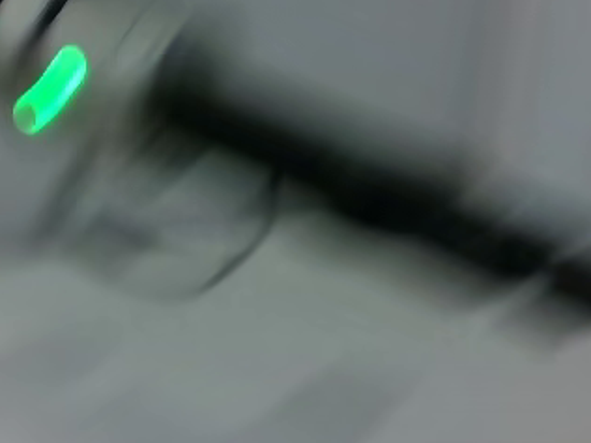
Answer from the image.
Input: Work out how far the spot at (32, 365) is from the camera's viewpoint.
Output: 60.7 centimetres
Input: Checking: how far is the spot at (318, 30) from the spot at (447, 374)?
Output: 26.6 centimetres
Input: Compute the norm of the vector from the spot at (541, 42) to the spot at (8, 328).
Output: 37.8 centimetres
